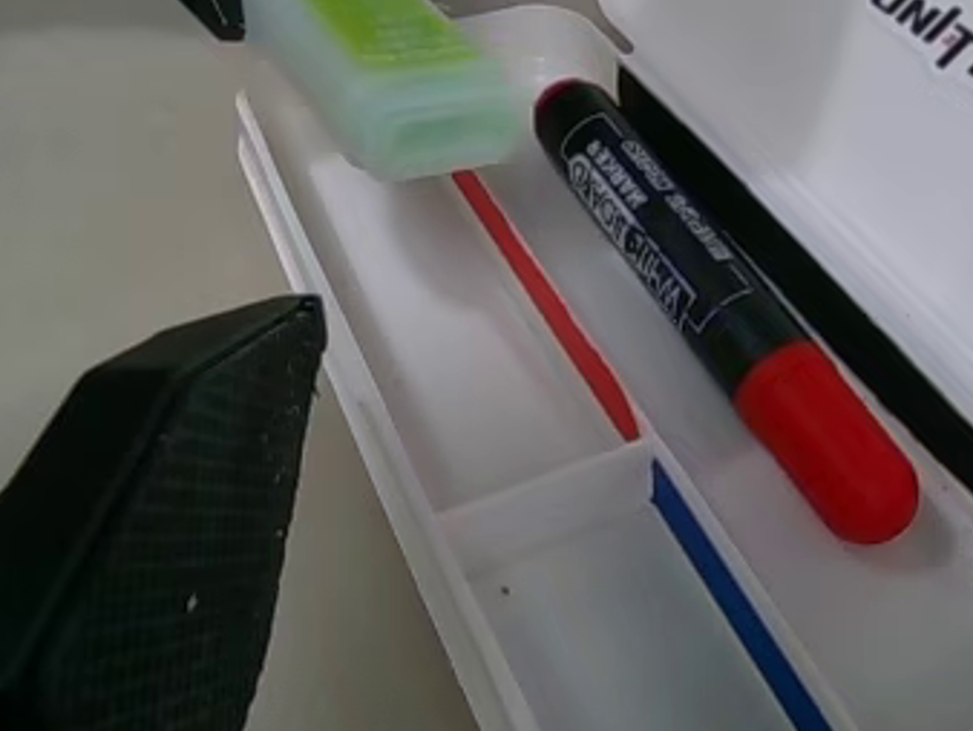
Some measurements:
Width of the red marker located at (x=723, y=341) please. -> 1.3 centimeters
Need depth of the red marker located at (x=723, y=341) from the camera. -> 15.2 centimeters
